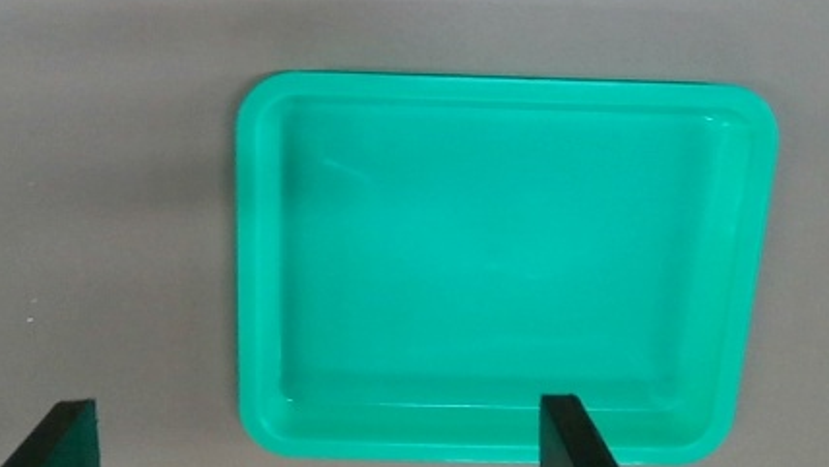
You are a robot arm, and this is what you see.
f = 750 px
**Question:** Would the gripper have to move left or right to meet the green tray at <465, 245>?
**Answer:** Right

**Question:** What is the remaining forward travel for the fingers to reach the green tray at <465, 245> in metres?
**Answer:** 0.333m

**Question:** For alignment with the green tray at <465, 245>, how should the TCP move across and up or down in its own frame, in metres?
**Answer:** 0.079m right, 0.052m down

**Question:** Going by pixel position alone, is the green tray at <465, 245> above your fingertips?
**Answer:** Yes

